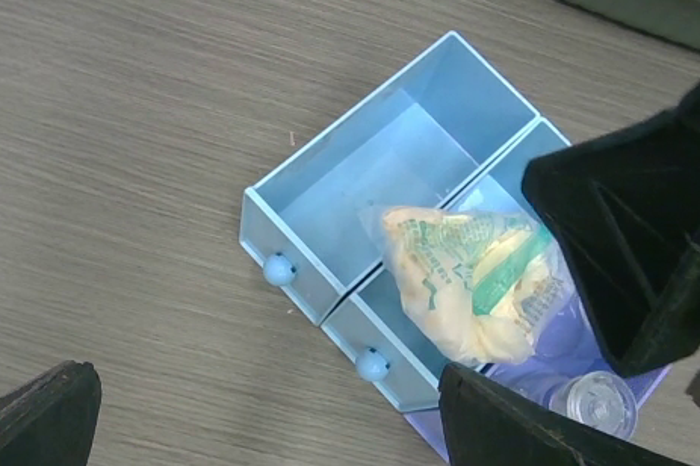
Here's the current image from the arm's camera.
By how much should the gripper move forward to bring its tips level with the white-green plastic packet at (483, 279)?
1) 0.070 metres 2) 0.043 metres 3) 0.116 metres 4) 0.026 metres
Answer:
3
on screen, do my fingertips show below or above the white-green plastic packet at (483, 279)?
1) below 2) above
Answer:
1
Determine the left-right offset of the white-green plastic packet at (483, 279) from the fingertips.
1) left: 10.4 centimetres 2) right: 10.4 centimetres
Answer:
2
